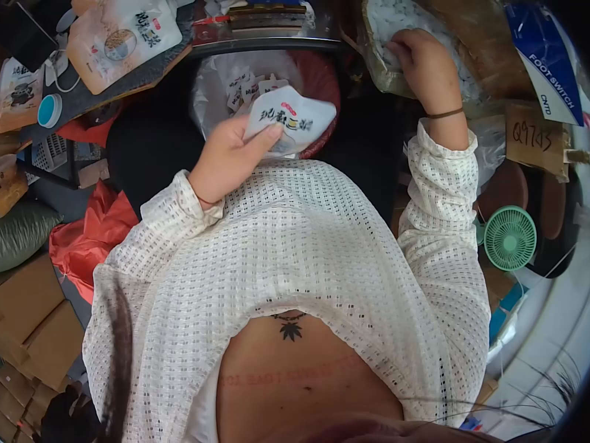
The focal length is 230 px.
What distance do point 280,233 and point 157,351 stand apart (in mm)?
179

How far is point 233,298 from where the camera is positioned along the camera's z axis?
0.200 metres

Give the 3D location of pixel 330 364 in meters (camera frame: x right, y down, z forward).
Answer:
(0.036, 0.130, 0.179)

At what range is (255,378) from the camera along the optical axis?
16.4 cm

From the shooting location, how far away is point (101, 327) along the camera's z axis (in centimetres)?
17.1

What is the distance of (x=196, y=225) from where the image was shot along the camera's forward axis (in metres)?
0.263

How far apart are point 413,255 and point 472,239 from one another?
108 millimetres

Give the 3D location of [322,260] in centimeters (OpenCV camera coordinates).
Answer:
(2.7, 3.8, 22.1)

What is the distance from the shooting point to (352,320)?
0.623 ft

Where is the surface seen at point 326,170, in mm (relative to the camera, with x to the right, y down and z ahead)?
(56, -87, 388)

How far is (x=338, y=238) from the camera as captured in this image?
27.5 cm

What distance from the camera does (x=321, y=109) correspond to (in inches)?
8.46

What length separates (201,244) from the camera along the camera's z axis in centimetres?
24.2

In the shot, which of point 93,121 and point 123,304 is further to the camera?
point 93,121

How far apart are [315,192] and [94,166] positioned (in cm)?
106.4

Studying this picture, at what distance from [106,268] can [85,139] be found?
0.365 metres

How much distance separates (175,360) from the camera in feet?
0.489

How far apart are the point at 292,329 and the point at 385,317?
0.092 meters

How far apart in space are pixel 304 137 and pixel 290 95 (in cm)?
6.9
